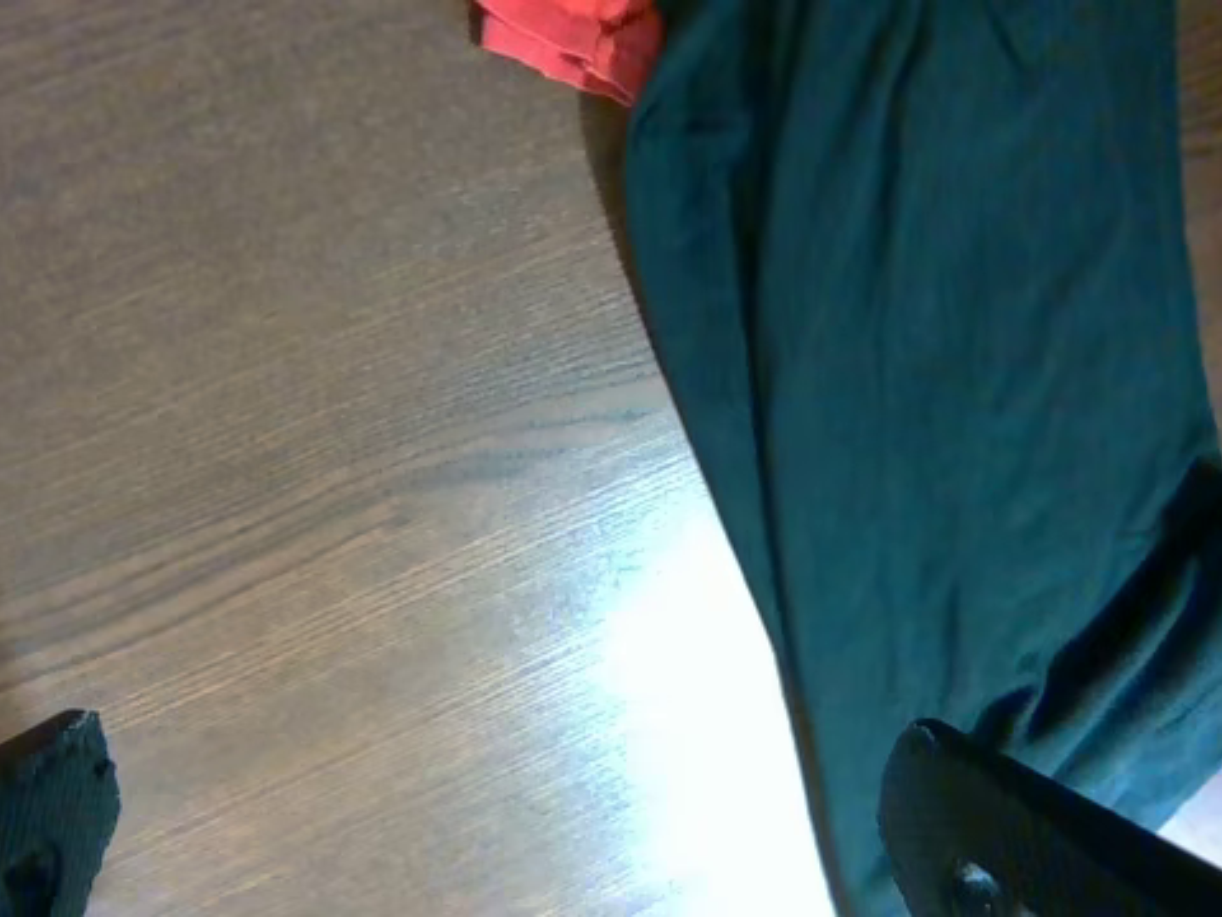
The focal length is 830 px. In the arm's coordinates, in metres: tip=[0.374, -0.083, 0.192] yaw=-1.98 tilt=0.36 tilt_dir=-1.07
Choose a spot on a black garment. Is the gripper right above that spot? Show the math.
Black garment: at (1022, 569)
Spot straight below the gripper: (368, 474)
Offset right in the picture: about 0.263 m
Offset up in the picture: about -0.045 m
Picture right, in the arm's axes = (cos(yaw), sin(yaw)) = (cos(-1.98), sin(-1.98)) = (-0.398, -0.917)
Picture up, in the arm's axes = (-sin(yaw), cos(yaw)) = (0.917, -0.398)
Move = offset right * picture right + offset up * picture up = 0.263 * (-0.398, -0.917) + (-0.045) * (0.917, -0.398) = (-0.146, -0.223) m
New position = tip + move = (0.374, -0.083) + (-0.146, -0.223) = (0.228, -0.306) m
Distance to move = sqrt((-0.146)^2 + (-0.223)^2) = 0.267 m
Lined up (within 0.02 m)? 0.267 >= 0.02, so no
